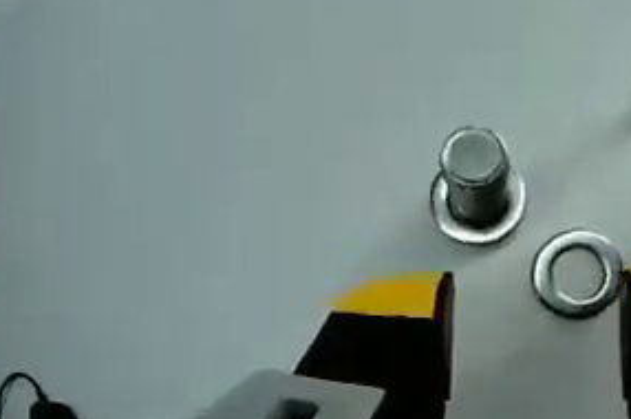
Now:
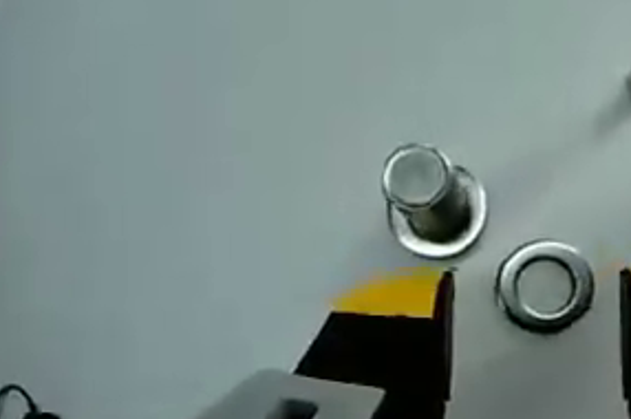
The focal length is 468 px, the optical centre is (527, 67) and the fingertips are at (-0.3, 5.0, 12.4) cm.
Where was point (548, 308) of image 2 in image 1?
[581, 294]
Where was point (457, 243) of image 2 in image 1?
[496, 230]
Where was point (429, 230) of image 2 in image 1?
[470, 216]
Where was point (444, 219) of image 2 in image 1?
[487, 205]
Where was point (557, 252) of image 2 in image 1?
[589, 241]
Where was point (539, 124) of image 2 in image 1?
[569, 122]
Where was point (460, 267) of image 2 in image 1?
[496, 255]
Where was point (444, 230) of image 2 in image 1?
[484, 217]
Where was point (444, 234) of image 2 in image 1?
[484, 221]
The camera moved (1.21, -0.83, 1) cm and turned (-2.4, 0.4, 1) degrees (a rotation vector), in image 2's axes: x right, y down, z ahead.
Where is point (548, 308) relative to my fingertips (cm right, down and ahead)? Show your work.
Match in image 1: (581, 294)
Lens distortion: large, but it mostly cancels out here
Corrected for the turn = (581, 294) rotated by (2.4, -0.4, -1) degrees = (580, 269)
Parallax in y = 269 − 308 = -39 px
Pixels from centre = 269 − 67 = 202 px
Depth = (focal length × move down − pixels from centre × move ahead) / parallax = (468 × (-0.83) − 202 × 1) / (-39) = (-388.44 − 202) / (-39) = -590.44 / (-39) = 15.1 cm
Right of the camera ≈ 0.7 cm
Down from the camera ≈ 8.6 cm
Offset = (right, down, depth) − fingertips = (0.7, 8.6, 15.1) − (-0.3, 5.0, 12.4) = (1.0, 3.6, 2.7) cm
Would closing now pinch that exact spot? no
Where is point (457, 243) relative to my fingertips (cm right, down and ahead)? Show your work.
Match in image 1: (496, 230)
Lens distortion: small
Corrected for the turn = (496, 230) rotated by (2.4, -0.4, -1) degrees = (496, 209)
Parallax in x = 496 − 457 = 39 px
Pixels from centre = 496 − 527 = -31 px
Depth = (focal length × move right − pixels from centre × move ahead) / parallax = (468 × 1.21 − (-31) × 1) / 39 = (566.28 − (-31)) / 39 = 597.28 / 39 = 15.3 cm
Right of the camera ≈ -2.4 cm
Down from the camera ≈ 6.1 cm
Offset = (right, down, depth) − fingertips = (-2.4, 6.1, 15.3) − (-0.3, 5.0, 12.4) = (-2.1, 1.1, 2.9) cm
Would closing now pinch that exact spot? no
